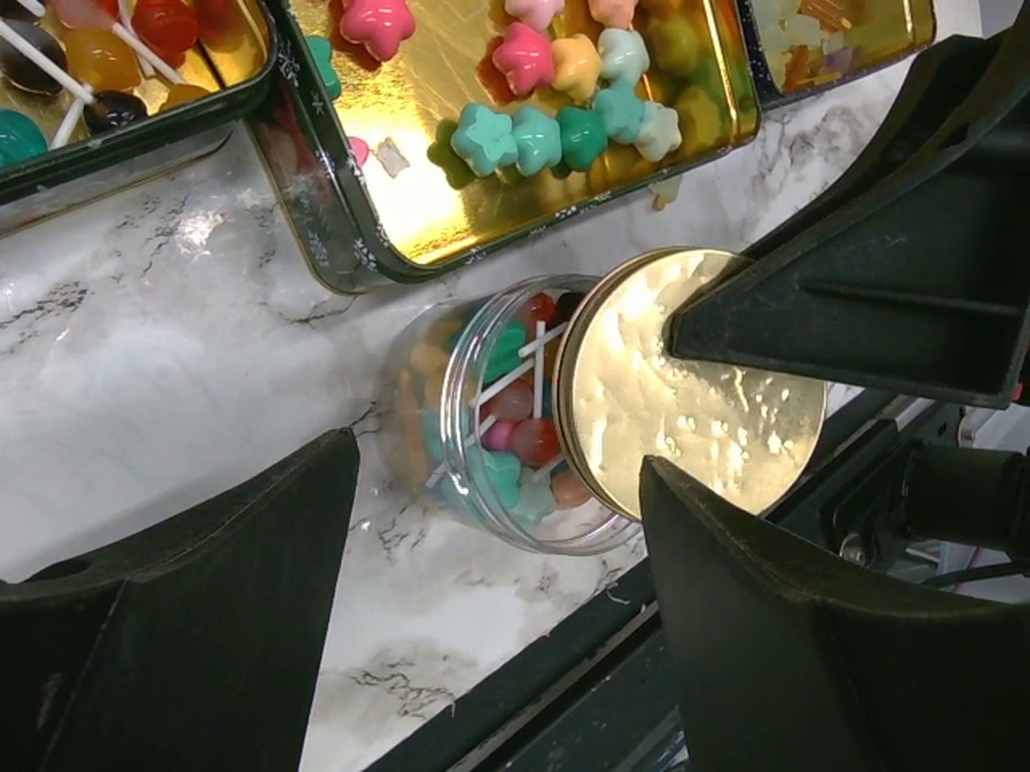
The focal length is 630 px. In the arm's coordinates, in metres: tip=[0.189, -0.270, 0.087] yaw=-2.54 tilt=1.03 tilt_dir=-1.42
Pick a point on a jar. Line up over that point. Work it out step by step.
Jar: at (467, 362)
Spot straight below the gripper: (431, 463)
Gap right in the image ~ 0.007 m
Gap up in the image ~ 0.028 m
Image right, in the arm's axes = (cos(yaw), sin(yaw)) = (cos(-2.54), sin(-2.54)) = (-0.824, -0.566)
Image up, in the arm's axes = (-sin(yaw), cos(yaw)) = (0.566, -0.824)
Move = gap right * image right + gap up * image up = 0.007 * (-0.824, -0.566) + 0.028 * (0.566, -0.824) = (0.010, -0.027) m
Goal = tip + move = (0.189, -0.270) + (0.010, -0.027) = (0.199, -0.297) m
Distance to move = sqrt(0.010**2 + (-0.027)**2) = 0.029 m
Lined up already (within 0.02 m)? 0.029 >= 0.02, so no
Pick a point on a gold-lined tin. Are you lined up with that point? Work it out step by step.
Gold-lined tin: at (438, 213)
Spot straight below the gripper: (431, 463)
Gap right in the image ~ 0.023 m
Gap up in the image ~ 0.083 m
Image right, in the arm's axes = (cos(yaw), sin(yaw)) = (cos(-2.54), sin(-2.54)) = (-0.824, -0.566)
Image up, in the arm's axes = (-sin(yaw), cos(yaw)) = (0.566, -0.824)
Move = gap right * image right + gap up * image up = 0.023 * (-0.824, -0.566) + 0.083 * (0.566, -0.824) = (0.028, -0.081) m
Goal = tip + move = (0.189, -0.270) + (0.028, -0.081) = (0.217, -0.351) m
Distance to move = sqrt(0.028**2 + (-0.081)**2) = 0.086 m
Lined up (within 0.02 m)? 0.086 >= 0.02, so no
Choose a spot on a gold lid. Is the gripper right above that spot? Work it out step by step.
Gold lid: at (737, 427)
Spot straight below the gripper: (431, 463)
Gap right in the image ~ 0.075 m
Gap up in the image ~ 0.009 m
Image right, in the arm's axes = (cos(yaw), sin(yaw)) = (cos(-2.54), sin(-2.54)) = (-0.824, -0.566)
Image up, in the arm's axes = (-sin(yaw), cos(yaw)) = (0.566, -0.824)
Move = gap right * image right + gap up * image up = 0.075 * (-0.824, -0.566) + 0.009 * (0.566, -0.824) = (-0.057, -0.050) m
Goal = tip + move = (0.189, -0.270) + (-0.057, -0.050) = (0.132, -0.320) m
Distance to move = sqrt((-0.057)**2 + (-0.050)**2) = 0.076 m
Lined up (within 0.02 m)? 0.076 >= 0.02, so no
